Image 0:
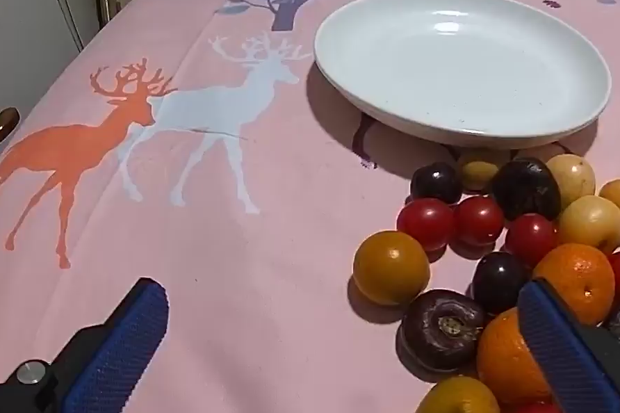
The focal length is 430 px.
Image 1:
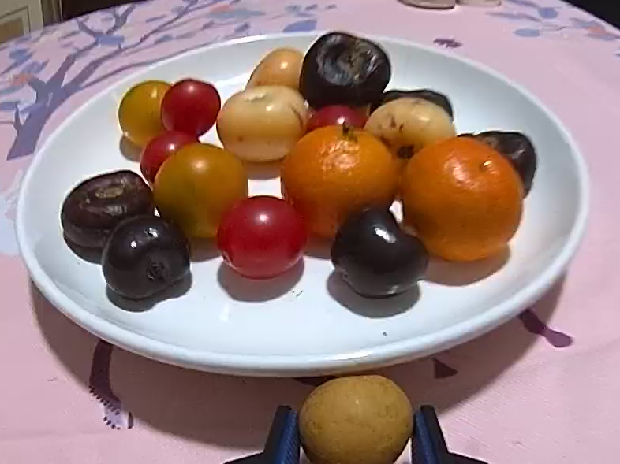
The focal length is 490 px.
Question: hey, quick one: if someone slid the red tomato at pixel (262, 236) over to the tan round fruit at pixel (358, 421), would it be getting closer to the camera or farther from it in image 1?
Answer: closer

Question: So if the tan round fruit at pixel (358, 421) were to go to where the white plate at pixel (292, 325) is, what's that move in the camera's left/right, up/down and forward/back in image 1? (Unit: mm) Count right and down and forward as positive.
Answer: (-22, -20, +53)

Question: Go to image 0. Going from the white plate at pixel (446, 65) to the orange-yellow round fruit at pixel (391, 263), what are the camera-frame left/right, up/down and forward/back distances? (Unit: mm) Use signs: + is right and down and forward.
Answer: (-70, +136, -169)

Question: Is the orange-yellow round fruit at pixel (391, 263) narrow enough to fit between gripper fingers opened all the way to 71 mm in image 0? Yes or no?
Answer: Yes

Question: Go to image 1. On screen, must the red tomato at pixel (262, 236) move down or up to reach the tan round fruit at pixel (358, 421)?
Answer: down

